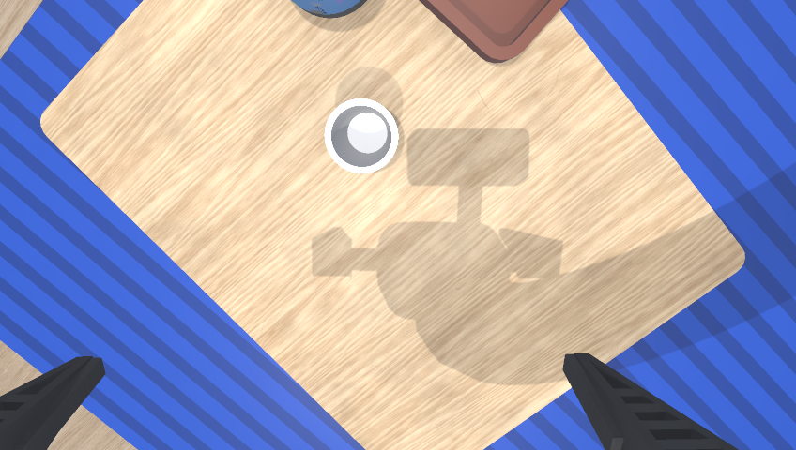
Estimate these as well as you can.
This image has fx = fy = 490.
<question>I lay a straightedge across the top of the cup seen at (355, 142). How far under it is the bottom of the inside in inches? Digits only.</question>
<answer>1.5</answer>
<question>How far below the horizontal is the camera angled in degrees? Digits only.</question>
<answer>76</answer>
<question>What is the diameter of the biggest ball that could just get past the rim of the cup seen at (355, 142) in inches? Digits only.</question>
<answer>1.5</answer>
